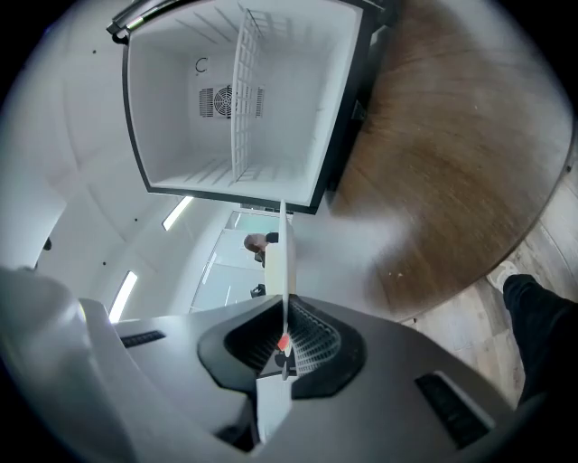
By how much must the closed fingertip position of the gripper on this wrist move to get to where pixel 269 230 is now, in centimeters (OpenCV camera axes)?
(-54.3, -12.6, 397.6)

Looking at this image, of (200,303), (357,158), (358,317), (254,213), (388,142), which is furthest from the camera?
(254,213)

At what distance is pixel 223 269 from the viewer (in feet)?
9.903

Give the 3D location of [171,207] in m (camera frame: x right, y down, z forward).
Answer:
(-2.850, -0.613, 2.700)

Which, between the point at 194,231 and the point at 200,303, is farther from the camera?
the point at 194,231

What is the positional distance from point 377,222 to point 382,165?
0.071m

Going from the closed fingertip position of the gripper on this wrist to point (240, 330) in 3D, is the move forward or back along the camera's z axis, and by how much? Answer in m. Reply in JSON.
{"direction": "back", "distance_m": 0.045}

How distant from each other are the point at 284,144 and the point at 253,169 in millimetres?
138

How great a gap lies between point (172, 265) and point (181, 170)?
3530 millimetres

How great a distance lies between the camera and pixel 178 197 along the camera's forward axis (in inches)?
115.50

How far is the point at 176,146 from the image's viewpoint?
0.969 feet

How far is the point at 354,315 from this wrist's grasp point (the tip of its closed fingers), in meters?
0.059

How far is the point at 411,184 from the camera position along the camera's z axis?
0.097 m

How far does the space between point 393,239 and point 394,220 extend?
0.79 inches

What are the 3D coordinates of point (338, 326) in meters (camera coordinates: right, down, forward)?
(0.027, 0.050, 0.062)

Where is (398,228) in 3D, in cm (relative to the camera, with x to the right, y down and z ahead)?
(11.2, -0.4, 11.5)

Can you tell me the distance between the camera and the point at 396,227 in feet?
0.387

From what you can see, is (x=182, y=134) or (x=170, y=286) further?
(x=170, y=286)

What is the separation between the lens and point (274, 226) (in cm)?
420.4

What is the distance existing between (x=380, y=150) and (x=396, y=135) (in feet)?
0.104

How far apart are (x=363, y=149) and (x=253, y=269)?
3.214 metres

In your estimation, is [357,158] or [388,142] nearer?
[388,142]

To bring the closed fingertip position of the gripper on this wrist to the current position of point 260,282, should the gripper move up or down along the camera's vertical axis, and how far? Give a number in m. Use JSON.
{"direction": "down", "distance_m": 1.056}

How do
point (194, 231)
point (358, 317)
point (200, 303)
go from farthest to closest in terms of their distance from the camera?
point (194, 231) > point (200, 303) > point (358, 317)

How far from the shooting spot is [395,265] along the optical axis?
0.373ft

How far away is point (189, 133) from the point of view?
1.062 ft

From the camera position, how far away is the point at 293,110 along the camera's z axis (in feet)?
0.997
